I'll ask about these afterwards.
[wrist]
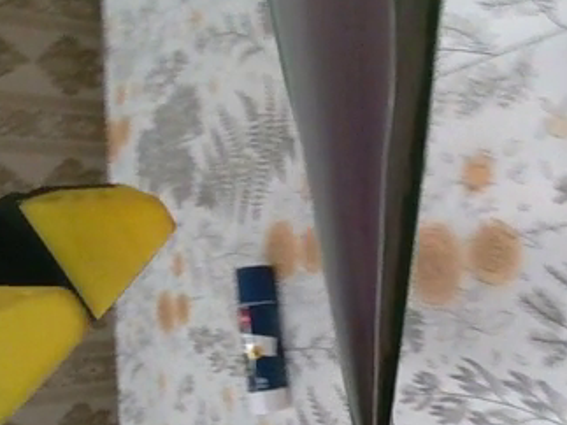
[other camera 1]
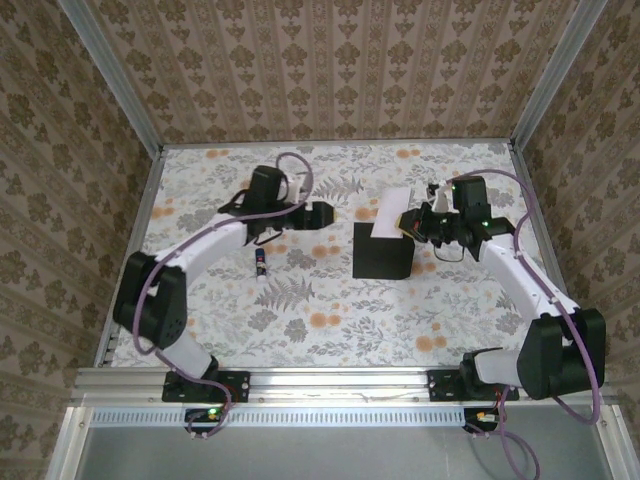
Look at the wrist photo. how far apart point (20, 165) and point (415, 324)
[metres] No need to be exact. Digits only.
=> 0.59
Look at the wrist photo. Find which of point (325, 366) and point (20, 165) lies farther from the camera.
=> point (20, 165)
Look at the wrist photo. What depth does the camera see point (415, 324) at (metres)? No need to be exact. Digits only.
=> 0.35
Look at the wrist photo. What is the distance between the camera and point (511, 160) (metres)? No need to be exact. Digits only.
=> 0.30
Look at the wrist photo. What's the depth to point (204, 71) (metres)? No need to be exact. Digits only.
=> 0.57
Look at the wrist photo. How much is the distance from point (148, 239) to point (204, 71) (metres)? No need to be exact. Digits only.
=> 0.30
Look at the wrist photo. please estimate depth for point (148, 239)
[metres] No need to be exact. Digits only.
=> 0.29
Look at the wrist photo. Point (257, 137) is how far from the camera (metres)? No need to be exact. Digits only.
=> 0.49
